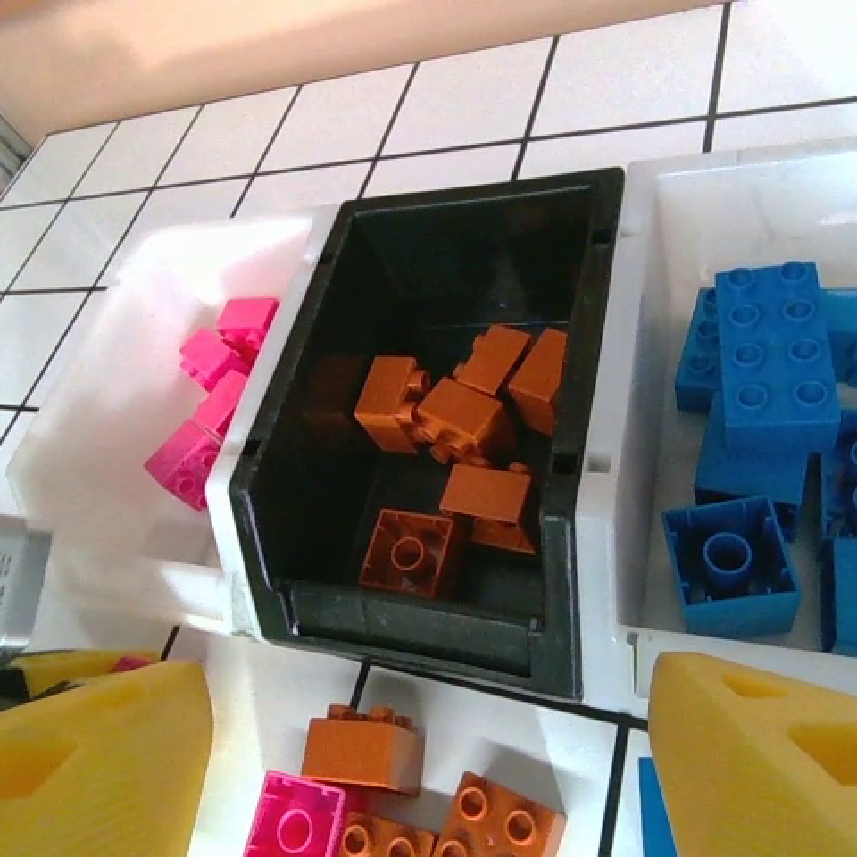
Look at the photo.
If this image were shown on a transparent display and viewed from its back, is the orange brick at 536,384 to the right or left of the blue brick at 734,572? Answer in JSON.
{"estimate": "right"}

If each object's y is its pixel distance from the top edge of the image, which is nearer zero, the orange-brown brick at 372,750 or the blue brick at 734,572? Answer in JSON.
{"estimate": "the blue brick"}

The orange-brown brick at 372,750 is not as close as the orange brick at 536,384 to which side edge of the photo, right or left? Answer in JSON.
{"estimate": "right"}

